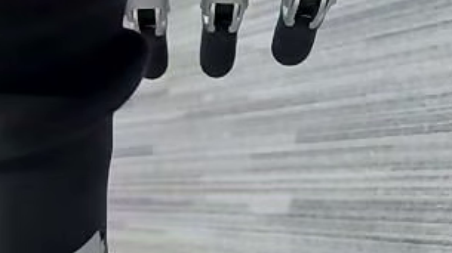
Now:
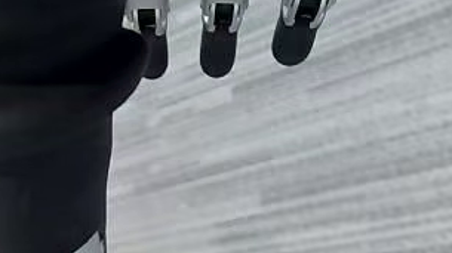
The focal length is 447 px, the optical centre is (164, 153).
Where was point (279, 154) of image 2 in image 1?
[323, 98]
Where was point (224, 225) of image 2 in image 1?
[259, 155]
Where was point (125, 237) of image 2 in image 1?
[170, 155]
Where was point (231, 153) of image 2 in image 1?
[280, 91]
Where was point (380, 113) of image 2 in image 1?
[428, 69]
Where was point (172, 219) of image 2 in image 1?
[216, 144]
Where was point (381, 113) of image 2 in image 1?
[429, 70]
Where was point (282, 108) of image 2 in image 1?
[335, 54]
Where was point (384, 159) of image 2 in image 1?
[420, 114]
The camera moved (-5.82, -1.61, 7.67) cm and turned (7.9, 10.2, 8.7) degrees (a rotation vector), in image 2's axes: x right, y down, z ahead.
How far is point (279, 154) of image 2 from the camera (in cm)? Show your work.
Same point in image 1: (323, 98)
Lens distortion: small
With the camera's turn undone = (323, 98) rotated by (-7.9, -10.2, -8.7) degrees = (232, 145)
Parallax in x = 232 - 279 = -47 px
Pixels from centre = 232 - 164 = 68 px
Depth = (focal length * move right - pixels from centre * move ahead) / parallax = (447 * (-5.82) - 68 * 7.67) / (-47) = (-2601.54 - 521.56) / (-47) = -3123.1 / (-47) = 66.4 cm
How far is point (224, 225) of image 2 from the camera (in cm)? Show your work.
Same point in image 1: (259, 155)
Lens distortion: small
With the camera's turn undone = (259, 155) rotated by (-7.9, -10.2, -8.7) degrees = (183, 208)
Parallax in x = 183 - 224 = -41 px
Pixels from centre = 183 - 164 = 19 px
Depth = (focal length * move right - pixels from centre * move ahead) / parallax = (447 * (-5.82) - 19 * 7.67) / (-41) = (-2601.54 - 145.73) / (-41) = -2747.27 / (-41) = 67.0 cm
